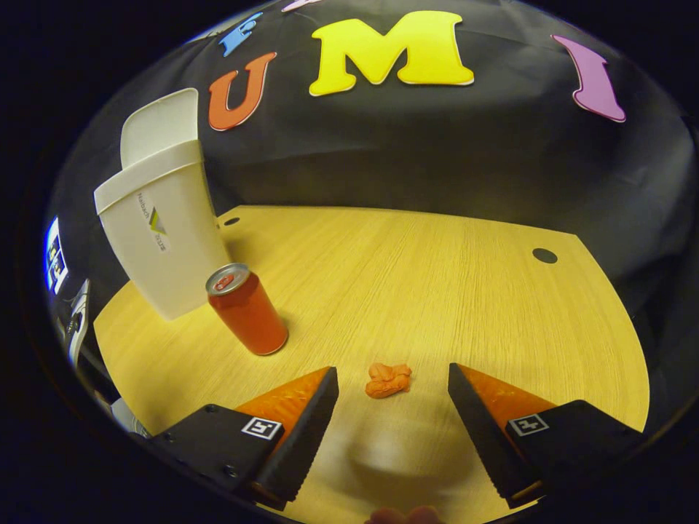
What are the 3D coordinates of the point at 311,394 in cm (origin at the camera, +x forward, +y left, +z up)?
(10.8, 2.5, -8.1)

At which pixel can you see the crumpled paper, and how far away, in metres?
(387, 380), 0.178 metres

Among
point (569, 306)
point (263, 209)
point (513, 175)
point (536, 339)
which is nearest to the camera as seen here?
point (536, 339)

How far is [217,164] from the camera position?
0.625 m

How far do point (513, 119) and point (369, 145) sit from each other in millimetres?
305

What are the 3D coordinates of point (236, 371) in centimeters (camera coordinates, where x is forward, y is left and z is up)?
(22.9, 14.5, -14.5)

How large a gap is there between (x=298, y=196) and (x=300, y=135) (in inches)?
7.75

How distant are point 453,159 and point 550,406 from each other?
47.4 centimetres

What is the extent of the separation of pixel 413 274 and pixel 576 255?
1.178 feet

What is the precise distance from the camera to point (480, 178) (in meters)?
0.395

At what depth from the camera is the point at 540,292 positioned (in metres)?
0.253

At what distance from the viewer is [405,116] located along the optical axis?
365mm

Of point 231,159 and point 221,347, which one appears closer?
point 221,347

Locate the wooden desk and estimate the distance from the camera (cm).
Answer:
[435, 291], 29.9 cm

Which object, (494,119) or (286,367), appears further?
(494,119)

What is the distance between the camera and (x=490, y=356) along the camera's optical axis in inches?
7.70

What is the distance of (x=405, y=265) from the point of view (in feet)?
1.185

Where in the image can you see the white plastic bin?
(159, 240)

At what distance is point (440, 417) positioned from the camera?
0.502ft

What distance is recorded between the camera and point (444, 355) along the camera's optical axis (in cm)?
21.2
